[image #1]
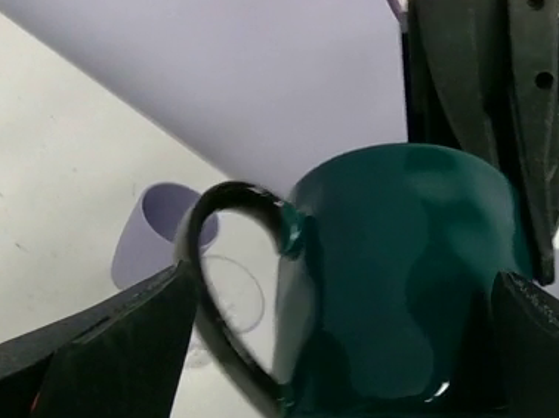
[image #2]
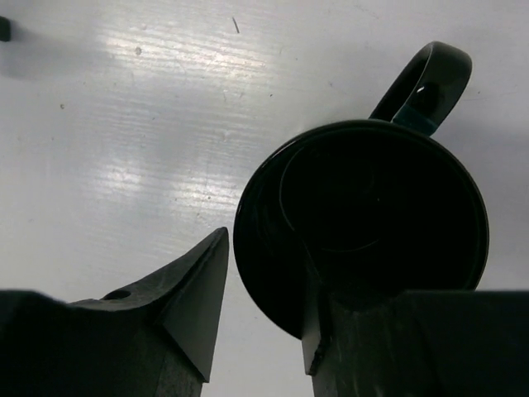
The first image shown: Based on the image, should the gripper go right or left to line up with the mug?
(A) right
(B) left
(A)
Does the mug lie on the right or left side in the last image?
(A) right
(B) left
(A)
